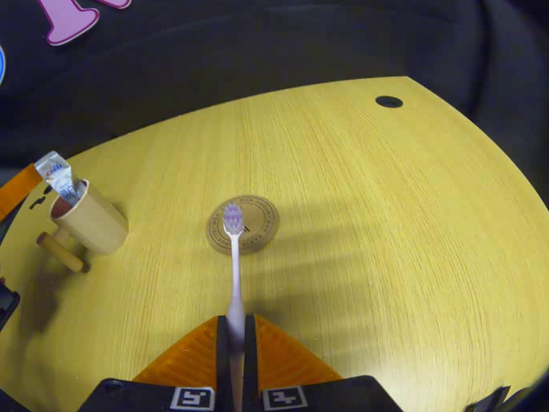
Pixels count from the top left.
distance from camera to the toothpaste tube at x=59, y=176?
About 22.8 centimetres from the camera.
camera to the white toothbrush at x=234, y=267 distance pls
About 15.7 centimetres.
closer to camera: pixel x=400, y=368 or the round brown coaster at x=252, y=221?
Should be pixel x=400, y=368.
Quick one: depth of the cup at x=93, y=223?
Maybe 27.1 centimetres.
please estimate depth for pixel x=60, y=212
I'd estimate 25.7 centimetres.
